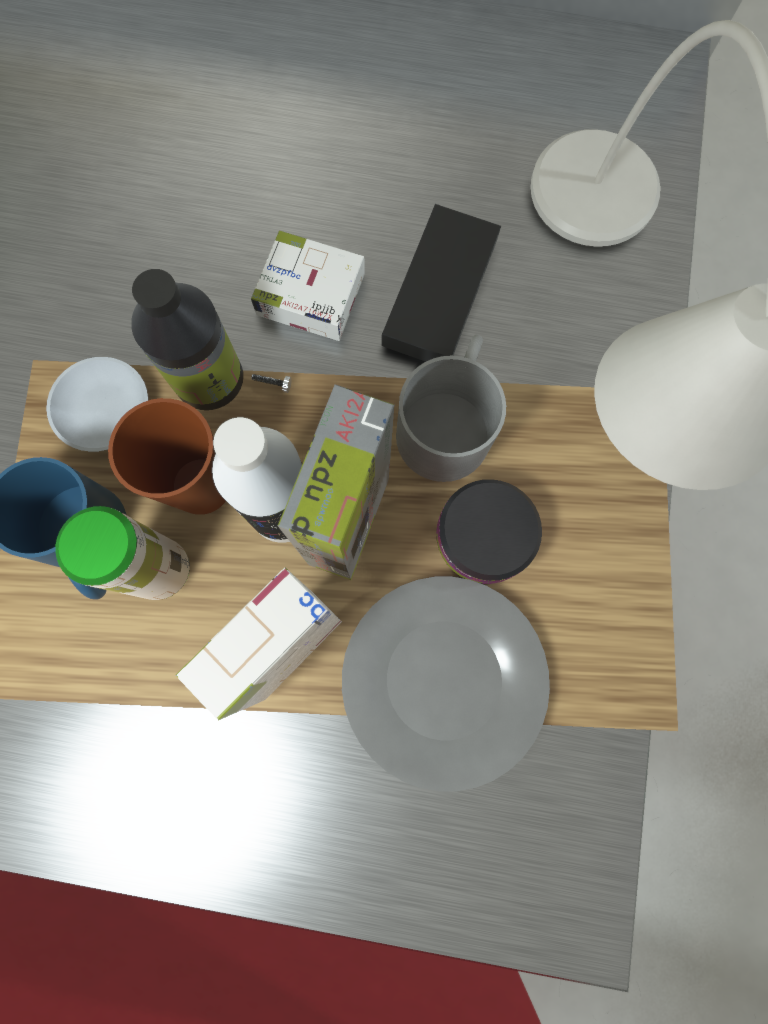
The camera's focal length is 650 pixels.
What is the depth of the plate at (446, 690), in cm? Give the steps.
True span ~ 16.7 cm
Edge pixels: (446, 577), (446, 790)
Apparent span = 790 - 577 = 213 px
Depth = focal length * true span / apparent span = 650 * 16.7 / 213 = 51.0 cm
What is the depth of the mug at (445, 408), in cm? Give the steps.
True span ~ 9.9 cm
Edge pixels: (427, 361), (471, 472)
Apparent span = sqrt((471 - 427)**2 + (472 - 361)**2) = 119 px
Depth = focal length * true span / apparent span = 650 * 9.9 / 119 = 54.1 cm
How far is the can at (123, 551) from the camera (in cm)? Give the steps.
True span ~ 5.2 cm
Edge pixels: (114, 591), (132, 519)
Apparent span = sqrt((132 - 114)**2 + (591 - 519)**2) = 74 px
Depth = focal length * true span / apparent span = 650 * 5.2 / 74 = 45.7 cm
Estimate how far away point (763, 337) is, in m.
0.323
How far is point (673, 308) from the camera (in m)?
0.614
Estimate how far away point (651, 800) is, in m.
1.255
